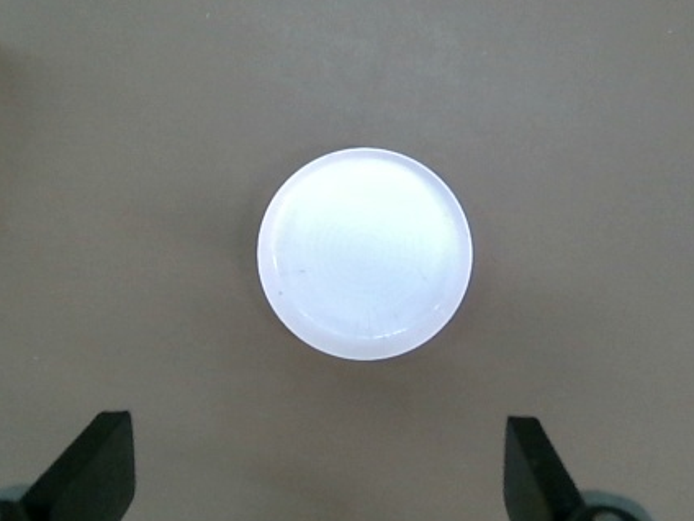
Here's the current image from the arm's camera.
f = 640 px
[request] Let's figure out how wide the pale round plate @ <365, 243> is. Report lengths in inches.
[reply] 7.3 inches wide.
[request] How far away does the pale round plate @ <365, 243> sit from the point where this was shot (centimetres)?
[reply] Close to 56.1 centimetres.
